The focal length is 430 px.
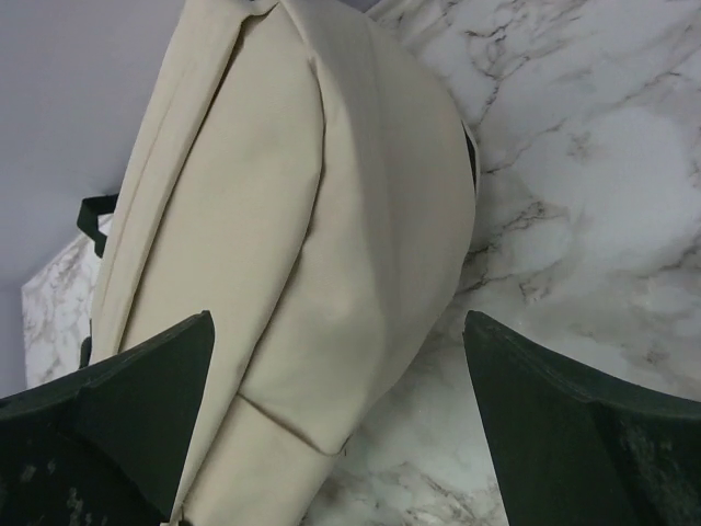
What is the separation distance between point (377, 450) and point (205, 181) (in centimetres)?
23.0

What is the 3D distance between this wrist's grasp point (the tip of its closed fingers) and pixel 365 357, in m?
0.061

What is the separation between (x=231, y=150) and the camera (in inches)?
7.87

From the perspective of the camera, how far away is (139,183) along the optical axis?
0.258 meters

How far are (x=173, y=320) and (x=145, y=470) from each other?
15.3 centimetres

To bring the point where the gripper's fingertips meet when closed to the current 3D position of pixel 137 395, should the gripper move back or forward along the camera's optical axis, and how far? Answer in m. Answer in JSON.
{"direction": "back", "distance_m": 0.052}

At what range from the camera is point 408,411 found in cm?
30.7

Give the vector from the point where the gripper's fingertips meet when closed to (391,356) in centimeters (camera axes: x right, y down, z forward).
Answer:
(2.4, 2.5, 6.3)

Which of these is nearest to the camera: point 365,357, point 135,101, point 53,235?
point 365,357

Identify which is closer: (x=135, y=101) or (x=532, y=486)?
(x=532, y=486)

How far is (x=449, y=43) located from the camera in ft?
0.973

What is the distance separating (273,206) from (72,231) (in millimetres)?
604

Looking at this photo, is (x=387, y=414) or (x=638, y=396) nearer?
(x=638, y=396)

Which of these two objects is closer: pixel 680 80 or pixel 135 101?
pixel 680 80

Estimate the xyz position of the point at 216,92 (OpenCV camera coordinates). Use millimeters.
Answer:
(-66, -83, 204)

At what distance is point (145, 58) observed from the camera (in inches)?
13.90

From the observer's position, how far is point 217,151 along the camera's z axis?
205 millimetres

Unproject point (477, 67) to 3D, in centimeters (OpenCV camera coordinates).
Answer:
(8.2, -13.3, 28.4)

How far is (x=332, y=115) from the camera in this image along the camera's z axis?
0.174 metres

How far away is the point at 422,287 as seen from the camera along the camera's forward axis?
219 millimetres

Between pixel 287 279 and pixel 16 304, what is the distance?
36.04 inches

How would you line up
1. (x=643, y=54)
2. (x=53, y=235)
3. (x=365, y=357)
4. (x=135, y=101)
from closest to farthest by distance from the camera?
1. (x=365, y=357)
2. (x=643, y=54)
3. (x=135, y=101)
4. (x=53, y=235)

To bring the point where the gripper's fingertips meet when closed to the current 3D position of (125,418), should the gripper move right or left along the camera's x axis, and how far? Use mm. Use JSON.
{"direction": "left", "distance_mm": 44}

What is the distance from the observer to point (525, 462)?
0.314 feet

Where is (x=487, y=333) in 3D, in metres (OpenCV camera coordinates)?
(0.038, 0.019, 0.122)

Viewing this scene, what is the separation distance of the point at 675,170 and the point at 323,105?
0.184 meters
